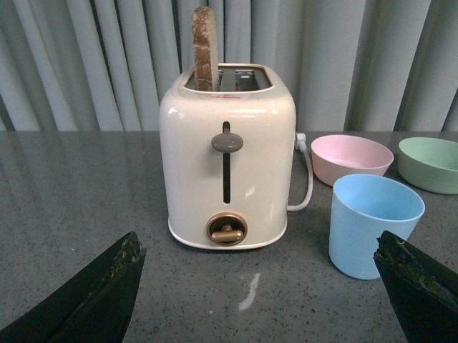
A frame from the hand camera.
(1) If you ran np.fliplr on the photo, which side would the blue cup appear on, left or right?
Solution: left
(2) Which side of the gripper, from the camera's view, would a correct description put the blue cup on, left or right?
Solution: right
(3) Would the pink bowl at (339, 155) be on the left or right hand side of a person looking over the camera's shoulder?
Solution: right
